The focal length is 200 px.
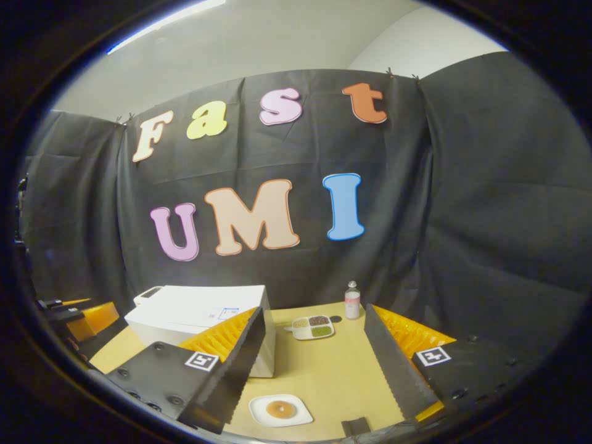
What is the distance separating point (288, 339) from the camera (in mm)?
611

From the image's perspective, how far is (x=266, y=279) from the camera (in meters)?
0.834

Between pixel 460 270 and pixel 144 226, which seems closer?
pixel 460 270

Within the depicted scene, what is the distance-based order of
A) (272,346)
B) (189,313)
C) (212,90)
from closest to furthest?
(189,313) < (272,346) < (212,90)

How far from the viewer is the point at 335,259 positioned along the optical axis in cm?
83.3

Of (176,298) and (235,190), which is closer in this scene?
(176,298)

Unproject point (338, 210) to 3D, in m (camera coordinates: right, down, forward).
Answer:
(0.175, -0.054, 0.800)

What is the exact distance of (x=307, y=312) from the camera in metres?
0.799

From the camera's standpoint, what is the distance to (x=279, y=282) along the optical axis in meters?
0.837

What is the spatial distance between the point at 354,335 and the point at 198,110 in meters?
1.336

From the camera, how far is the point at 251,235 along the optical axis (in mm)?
809

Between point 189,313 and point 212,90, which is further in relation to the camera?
point 212,90

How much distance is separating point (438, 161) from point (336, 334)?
3.113 feet

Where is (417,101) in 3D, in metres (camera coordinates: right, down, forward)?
(0.639, -0.761, 0.720)

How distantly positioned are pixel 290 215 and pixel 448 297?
80.5 centimetres

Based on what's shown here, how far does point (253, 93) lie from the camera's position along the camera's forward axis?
0.758 m

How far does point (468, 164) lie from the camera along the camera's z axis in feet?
1.697

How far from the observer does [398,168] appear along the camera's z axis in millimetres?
765

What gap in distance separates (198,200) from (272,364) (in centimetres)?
78.0

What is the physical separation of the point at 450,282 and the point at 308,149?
0.887 m

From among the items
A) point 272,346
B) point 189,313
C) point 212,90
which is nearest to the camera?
point 189,313

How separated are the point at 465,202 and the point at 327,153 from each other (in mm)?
622

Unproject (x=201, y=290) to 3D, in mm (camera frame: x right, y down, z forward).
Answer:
(-346, 273, 609)
